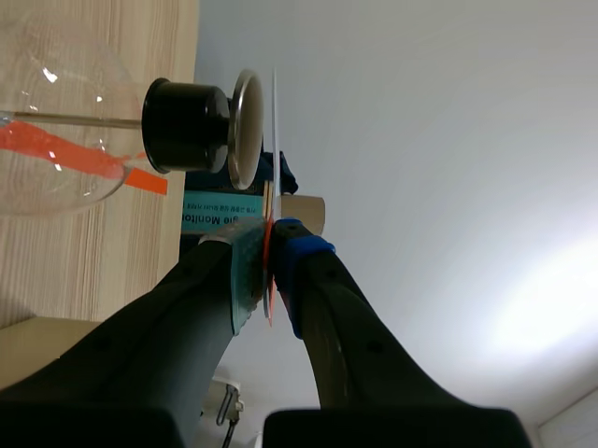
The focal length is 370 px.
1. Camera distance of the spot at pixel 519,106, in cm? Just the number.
96.4
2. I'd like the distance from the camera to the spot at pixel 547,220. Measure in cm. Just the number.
117.8
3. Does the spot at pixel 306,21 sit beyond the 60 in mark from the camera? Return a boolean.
False
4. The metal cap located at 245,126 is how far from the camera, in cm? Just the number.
14.9
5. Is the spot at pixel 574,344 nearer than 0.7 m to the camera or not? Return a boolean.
False
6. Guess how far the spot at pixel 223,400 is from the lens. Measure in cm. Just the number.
191.9
